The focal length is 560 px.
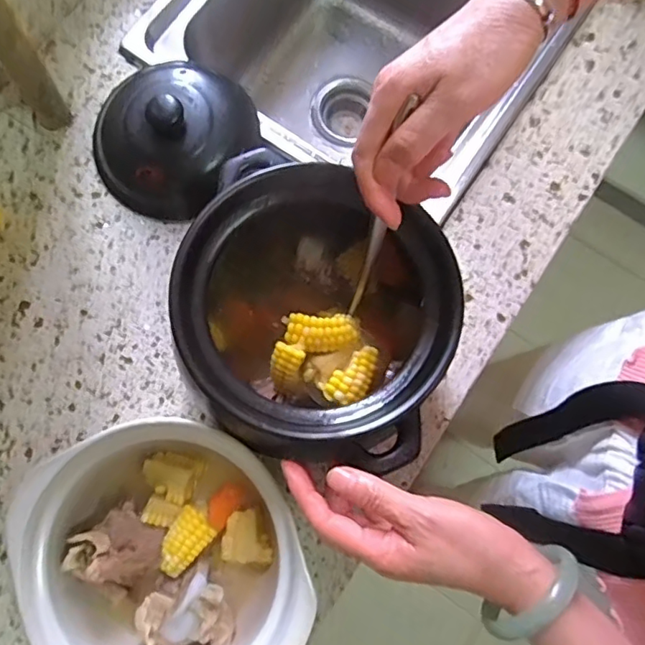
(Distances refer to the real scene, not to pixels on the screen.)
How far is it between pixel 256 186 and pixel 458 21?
170 mm

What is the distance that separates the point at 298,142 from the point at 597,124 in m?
0.320

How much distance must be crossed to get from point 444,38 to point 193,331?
0.235 meters

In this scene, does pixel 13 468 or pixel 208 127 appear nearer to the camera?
pixel 13 468

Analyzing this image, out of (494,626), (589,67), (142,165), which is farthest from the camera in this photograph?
(589,67)

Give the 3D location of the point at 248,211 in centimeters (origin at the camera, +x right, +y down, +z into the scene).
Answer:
(-5.5, -8.2, 40.8)

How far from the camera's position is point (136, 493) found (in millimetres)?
486

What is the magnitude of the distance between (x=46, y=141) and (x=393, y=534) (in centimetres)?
51.3

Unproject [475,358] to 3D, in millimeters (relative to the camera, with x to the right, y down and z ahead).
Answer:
(147, 35, 557)

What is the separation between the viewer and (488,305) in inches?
22.51

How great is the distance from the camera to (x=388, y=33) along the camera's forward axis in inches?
33.76

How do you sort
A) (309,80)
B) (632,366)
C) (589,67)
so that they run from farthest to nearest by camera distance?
(309,80), (589,67), (632,366)

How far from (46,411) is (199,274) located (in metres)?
0.244

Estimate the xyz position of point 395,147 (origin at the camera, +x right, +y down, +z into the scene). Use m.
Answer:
(0.039, -0.097, 0.311)

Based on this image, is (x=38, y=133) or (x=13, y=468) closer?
(x=13, y=468)

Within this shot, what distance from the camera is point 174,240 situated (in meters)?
0.557

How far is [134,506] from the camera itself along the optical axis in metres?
0.483

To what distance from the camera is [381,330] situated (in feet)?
1.788

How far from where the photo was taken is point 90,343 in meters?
0.529

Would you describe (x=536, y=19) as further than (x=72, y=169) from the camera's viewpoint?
No

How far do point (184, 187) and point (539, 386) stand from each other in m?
0.442

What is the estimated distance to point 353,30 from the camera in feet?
2.826

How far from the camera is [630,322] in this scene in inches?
22.62
